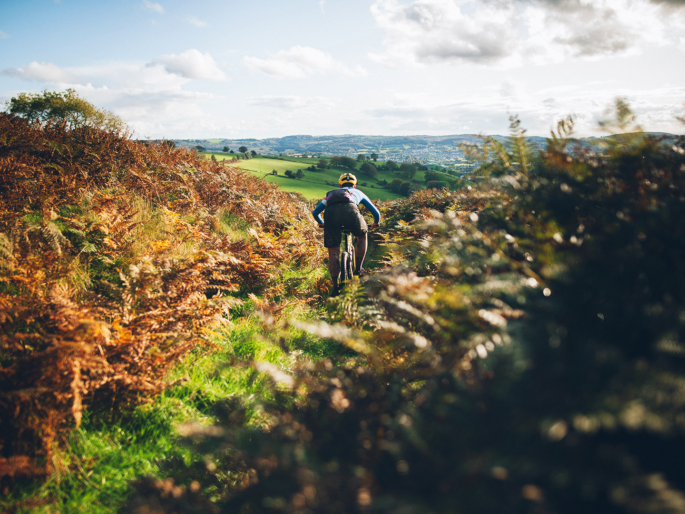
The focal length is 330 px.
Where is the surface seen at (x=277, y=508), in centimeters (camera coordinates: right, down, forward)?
(-28, 109, 141)

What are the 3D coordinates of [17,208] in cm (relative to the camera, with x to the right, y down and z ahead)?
(-468, -70, 470)

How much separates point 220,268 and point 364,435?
3.54m

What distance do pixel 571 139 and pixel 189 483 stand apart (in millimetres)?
3764

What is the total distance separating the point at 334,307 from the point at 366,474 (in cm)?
274

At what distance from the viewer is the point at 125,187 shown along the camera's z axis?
280 inches

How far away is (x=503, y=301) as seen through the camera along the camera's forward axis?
196 cm

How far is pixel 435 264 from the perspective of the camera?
170 inches

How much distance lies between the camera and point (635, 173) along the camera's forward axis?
210cm

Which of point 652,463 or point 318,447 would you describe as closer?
point 652,463

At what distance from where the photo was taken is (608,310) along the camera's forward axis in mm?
1582

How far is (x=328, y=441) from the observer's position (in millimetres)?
1720

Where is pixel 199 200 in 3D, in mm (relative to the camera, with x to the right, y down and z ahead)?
(-3809, -1502, 8672)

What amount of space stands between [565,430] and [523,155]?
8.67 ft

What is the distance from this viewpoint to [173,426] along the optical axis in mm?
2816

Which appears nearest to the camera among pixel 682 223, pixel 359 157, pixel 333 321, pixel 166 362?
pixel 682 223

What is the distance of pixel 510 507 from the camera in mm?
1134

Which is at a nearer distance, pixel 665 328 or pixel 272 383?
pixel 665 328

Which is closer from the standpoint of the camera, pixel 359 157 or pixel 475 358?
pixel 475 358

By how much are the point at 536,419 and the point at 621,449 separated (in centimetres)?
25

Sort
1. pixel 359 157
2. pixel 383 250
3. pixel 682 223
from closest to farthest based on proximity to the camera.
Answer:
1. pixel 682 223
2. pixel 383 250
3. pixel 359 157

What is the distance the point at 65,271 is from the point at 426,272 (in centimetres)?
432

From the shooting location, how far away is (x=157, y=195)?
7.47 meters
